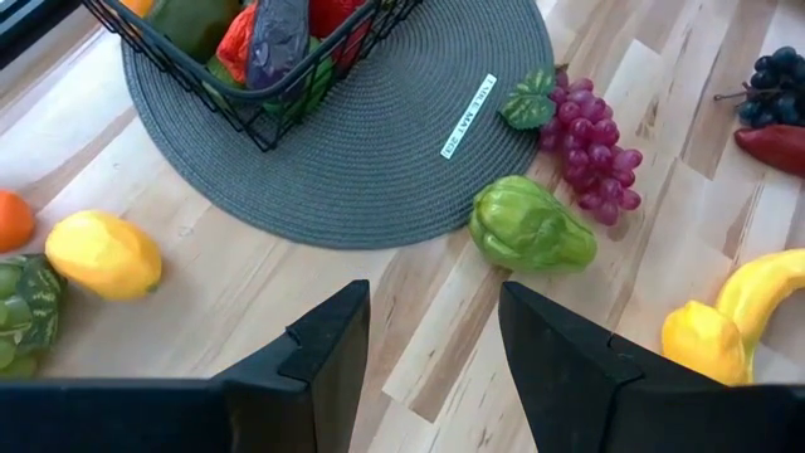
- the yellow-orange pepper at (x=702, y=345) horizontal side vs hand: Right
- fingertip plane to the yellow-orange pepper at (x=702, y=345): 6.1 in
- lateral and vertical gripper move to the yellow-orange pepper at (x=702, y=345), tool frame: Right: 8.2 in; down: 5.0 in
